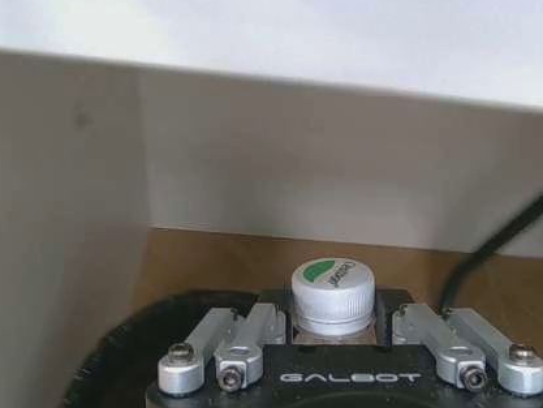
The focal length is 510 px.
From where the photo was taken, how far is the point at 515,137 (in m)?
0.69

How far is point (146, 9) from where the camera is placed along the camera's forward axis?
3.27 inches

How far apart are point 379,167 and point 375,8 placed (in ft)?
2.21

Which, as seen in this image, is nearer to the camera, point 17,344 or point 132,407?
point 17,344

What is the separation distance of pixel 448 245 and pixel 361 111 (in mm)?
335

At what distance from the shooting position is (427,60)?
0.284ft

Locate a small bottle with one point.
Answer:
(332, 295)

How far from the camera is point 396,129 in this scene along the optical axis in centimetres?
68.6

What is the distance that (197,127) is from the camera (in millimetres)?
694

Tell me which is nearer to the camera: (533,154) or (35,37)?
(35,37)

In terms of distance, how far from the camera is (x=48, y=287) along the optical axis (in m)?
0.42

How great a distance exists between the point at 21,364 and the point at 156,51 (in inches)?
14.28

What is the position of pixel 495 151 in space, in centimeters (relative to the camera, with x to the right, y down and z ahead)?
(32.4, -7.5, 71.1)

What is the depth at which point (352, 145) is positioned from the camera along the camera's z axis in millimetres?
711

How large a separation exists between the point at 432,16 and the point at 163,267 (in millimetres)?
743

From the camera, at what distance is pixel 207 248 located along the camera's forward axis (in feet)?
2.70

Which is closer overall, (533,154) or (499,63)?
(499,63)

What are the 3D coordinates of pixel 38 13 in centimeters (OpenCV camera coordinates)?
(-3.8, -3.1, 8.4)
